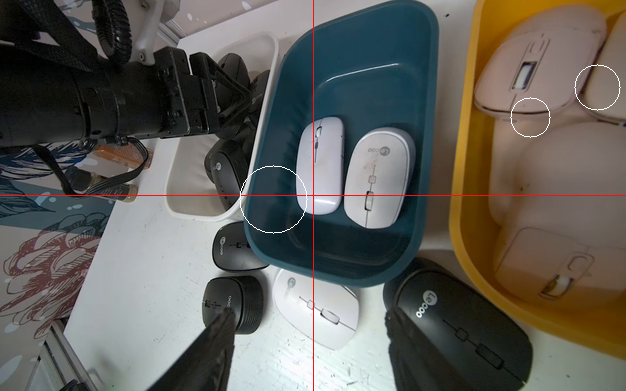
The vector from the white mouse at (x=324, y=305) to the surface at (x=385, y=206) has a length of 10.1 cm.
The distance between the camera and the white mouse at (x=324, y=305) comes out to 20.2 cm.
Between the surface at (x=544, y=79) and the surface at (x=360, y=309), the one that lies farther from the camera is the surface at (x=360, y=309).
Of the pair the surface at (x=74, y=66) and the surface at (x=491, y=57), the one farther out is the surface at (x=491, y=57).
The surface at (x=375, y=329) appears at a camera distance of 20.0 cm.
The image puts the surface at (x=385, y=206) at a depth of 20.2 cm.
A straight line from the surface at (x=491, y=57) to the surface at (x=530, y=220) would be 12.5 cm long.
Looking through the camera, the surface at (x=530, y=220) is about 13.3 cm away.
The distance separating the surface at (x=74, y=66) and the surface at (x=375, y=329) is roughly 29.8 cm.
